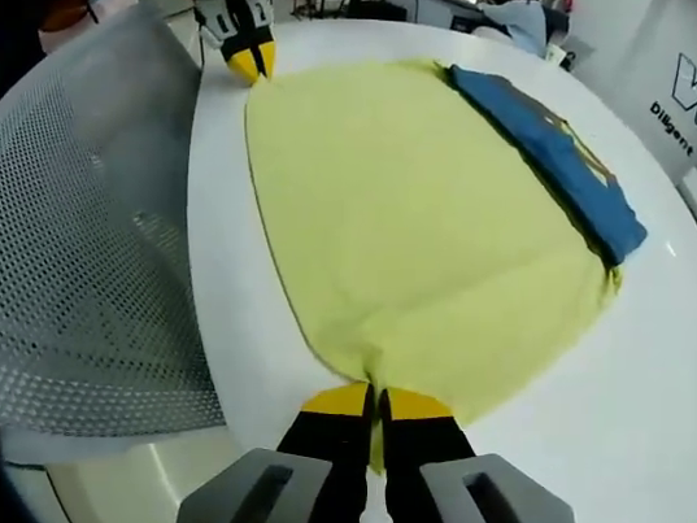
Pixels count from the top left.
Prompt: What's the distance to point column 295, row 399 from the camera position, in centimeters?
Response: ~11.7 cm

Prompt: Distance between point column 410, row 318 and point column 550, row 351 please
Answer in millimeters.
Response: ~98 mm

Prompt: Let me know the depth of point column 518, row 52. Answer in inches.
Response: ~21.2 in

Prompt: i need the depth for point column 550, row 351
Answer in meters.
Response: ~0.132 m

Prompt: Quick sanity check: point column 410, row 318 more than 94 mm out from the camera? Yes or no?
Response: Yes

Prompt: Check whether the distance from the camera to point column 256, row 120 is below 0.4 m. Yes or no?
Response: Yes

